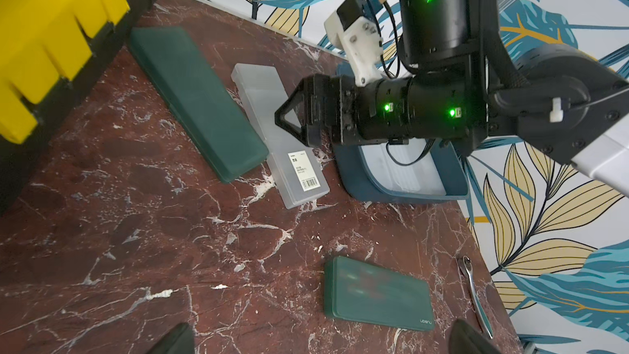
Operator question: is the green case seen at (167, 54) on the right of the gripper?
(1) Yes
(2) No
(2)
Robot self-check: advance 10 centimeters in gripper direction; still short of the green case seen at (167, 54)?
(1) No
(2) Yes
(2)
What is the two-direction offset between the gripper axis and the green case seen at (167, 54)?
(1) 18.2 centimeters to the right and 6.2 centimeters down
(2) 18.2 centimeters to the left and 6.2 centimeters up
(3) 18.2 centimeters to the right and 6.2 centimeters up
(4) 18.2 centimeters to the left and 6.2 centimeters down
(2)
